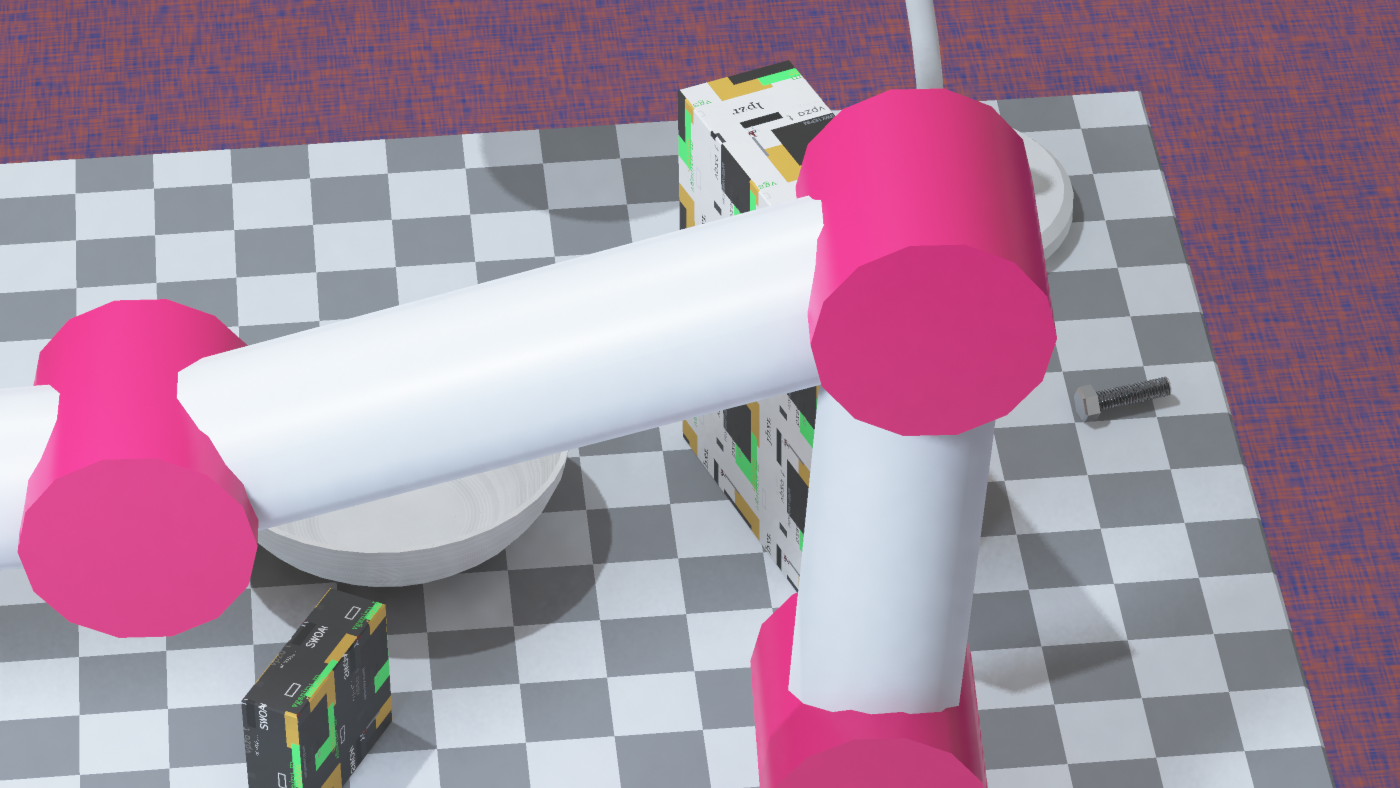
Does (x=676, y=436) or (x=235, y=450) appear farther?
(x=676, y=436)

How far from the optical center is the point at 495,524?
2449mm

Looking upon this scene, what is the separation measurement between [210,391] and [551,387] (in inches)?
5.59

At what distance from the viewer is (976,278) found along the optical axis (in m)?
2.029

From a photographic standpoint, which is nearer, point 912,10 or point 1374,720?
point 912,10

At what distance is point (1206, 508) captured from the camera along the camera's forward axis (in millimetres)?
2540

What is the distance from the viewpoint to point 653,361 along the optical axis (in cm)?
207.7

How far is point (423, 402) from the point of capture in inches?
82.47

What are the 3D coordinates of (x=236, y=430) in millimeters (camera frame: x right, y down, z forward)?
(-185, 15, 2111)

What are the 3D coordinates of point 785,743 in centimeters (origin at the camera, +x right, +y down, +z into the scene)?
(3.6, 14.6, 220.2)

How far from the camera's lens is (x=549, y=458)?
252.3cm

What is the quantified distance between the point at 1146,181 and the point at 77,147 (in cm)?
156.9

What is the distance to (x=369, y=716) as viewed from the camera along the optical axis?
94.41 inches

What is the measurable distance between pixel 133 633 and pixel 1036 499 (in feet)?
1.849

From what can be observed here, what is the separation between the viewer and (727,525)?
2.533 metres

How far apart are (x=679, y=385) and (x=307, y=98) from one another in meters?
2.141

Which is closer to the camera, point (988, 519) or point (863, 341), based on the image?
point (863, 341)
